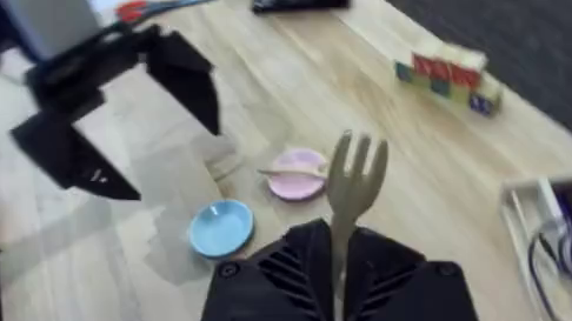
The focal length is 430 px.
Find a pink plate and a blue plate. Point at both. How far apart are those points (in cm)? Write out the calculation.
Pink plate: pixel (294, 186), depth ~ 54.5 cm
Blue plate: pixel (220, 228), depth ~ 52.6 cm
Difference across the image ~ 10.3 cm
Depth difference = 54.5 - 52.6 = 1.9 cm
Straight-line distance = sqrt(difference across the image**2 + depth difference**2) = sqrt(10.3**2 + 1.9**2) = 10.5 cm
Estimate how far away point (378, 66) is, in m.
0.658
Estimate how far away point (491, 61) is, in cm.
195.6
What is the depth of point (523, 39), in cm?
195.7
